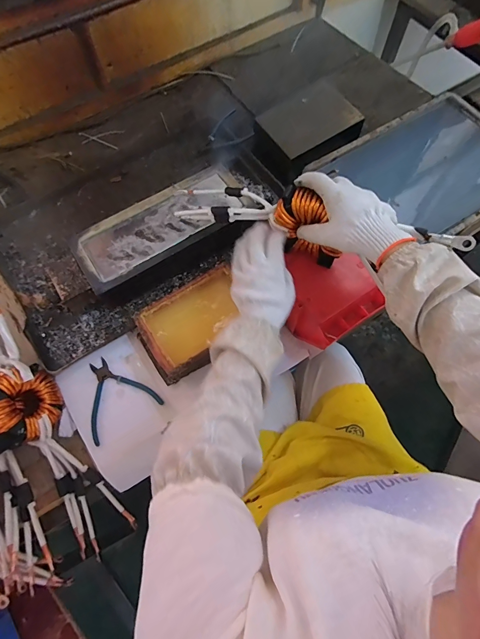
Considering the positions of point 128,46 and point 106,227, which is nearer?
point 106,227

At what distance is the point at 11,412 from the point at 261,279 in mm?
441

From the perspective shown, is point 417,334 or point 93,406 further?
point 93,406

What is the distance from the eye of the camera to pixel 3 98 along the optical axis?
79.0cm

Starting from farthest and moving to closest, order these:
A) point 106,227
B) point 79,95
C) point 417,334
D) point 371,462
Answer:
point 79,95, point 106,227, point 371,462, point 417,334

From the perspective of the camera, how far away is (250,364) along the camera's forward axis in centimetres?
42.3

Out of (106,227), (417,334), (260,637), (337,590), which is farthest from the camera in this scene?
(106,227)

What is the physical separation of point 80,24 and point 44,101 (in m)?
0.196

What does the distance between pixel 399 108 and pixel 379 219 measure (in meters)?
0.670

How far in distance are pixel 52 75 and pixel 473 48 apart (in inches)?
45.84

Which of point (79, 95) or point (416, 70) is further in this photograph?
point (416, 70)

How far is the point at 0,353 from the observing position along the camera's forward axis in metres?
0.566

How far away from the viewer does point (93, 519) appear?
0.573 metres

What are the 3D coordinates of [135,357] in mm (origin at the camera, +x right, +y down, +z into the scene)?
(-193, 71, 633)

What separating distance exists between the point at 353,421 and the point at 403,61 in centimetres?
132.8

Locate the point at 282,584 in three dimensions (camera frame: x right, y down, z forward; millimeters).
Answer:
(27, 164, 211)

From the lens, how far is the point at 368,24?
45.97 inches

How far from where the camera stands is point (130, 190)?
778 millimetres

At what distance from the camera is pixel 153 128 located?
888mm

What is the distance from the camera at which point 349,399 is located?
622 millimetres

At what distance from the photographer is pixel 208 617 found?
18.8cm

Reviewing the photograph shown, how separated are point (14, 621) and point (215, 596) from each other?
635 millimetres

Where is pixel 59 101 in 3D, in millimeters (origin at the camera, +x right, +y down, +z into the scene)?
(-458, -554, 867)
